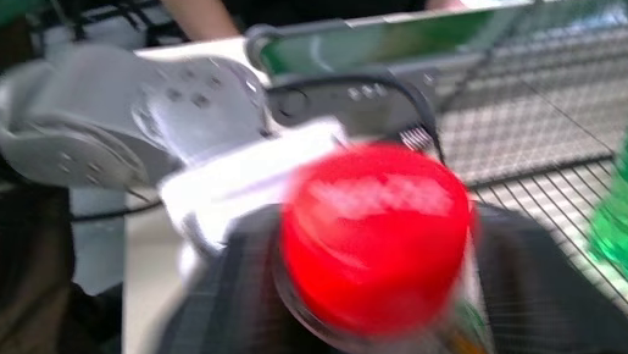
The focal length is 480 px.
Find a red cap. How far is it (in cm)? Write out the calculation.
Position in the image: (377, 223)
Edge pixels: (348, 331), (397, 145)
Apparent span = √((397 - 348)² + (331 - 145)²) = 192 px
Physical span ≈ 2.9 cm
Depth = focal length · physical span / apparent span = 480 · 2.9 / 192 = 7.2 cm
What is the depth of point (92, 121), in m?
0.196
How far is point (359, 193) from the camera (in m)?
0.071
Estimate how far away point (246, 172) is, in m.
0.130
